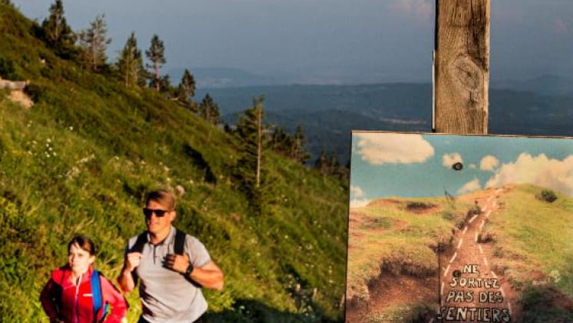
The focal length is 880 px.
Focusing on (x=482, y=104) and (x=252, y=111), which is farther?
(x=252, y=111)

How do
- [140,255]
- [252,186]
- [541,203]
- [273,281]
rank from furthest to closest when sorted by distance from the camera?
[252,186] → [273,281] → [140,255] → [541,203]

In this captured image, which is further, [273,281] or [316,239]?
[316,239]

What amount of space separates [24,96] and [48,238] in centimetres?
1678

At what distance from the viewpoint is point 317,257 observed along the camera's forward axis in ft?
87.7

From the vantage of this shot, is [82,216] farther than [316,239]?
No

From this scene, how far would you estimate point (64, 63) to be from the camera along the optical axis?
40.5 m

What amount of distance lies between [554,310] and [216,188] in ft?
83.0

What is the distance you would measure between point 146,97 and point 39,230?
3478 centimetres

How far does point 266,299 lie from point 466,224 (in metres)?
13.7

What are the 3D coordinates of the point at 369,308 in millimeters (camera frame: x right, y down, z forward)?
(352, 618, 3686)

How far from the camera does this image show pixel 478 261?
3639 mm

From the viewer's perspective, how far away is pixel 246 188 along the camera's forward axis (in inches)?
1124

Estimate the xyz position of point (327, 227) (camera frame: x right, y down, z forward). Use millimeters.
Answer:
(1615, 2588, 34437)

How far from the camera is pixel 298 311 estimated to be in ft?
58.9

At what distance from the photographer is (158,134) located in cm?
3300

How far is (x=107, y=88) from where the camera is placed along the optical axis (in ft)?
126

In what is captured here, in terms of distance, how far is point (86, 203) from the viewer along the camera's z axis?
15.0 metres

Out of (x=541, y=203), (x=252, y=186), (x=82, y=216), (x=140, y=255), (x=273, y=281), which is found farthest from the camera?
(x=252, y=186)

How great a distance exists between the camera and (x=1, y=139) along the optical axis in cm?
1534

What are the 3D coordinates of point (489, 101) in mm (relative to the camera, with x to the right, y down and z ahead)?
(859, -253, 3737)

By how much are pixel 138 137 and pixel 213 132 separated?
794 inches

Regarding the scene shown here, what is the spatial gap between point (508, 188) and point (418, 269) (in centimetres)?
50
